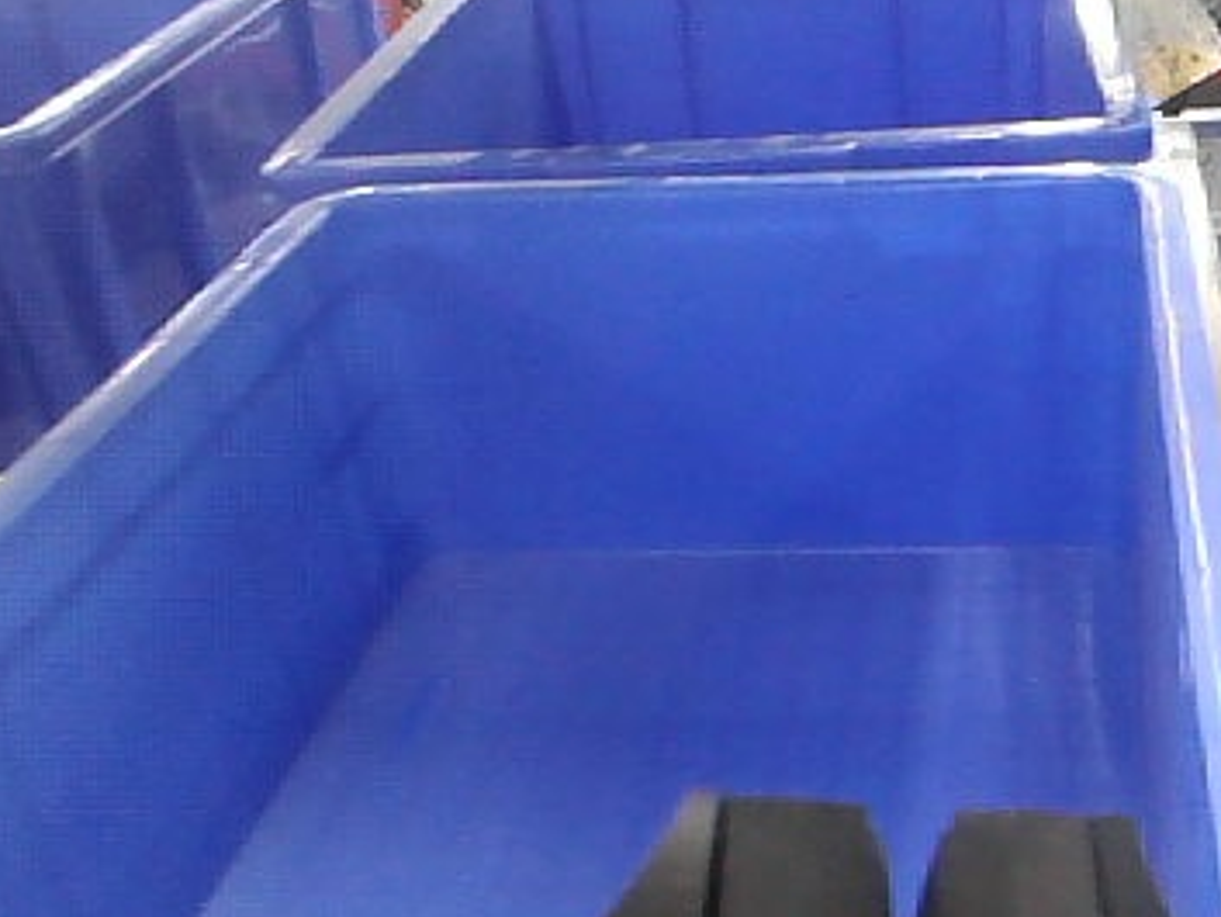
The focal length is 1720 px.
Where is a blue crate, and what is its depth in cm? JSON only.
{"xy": [873, 36], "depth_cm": 110.1}
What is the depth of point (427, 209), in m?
0.65
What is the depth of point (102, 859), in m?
0.48
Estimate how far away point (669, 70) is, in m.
1.12
